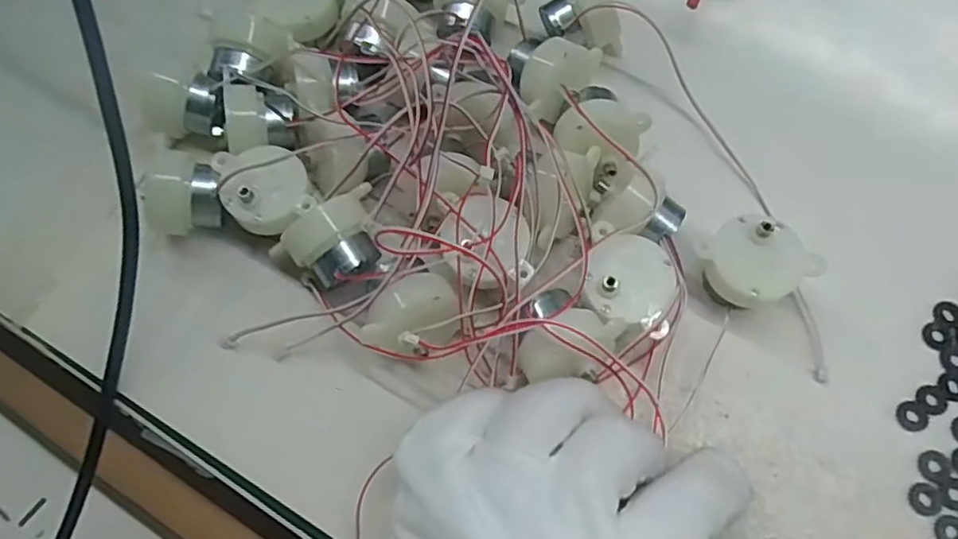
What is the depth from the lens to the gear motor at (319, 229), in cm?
23.6
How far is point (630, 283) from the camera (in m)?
0.22
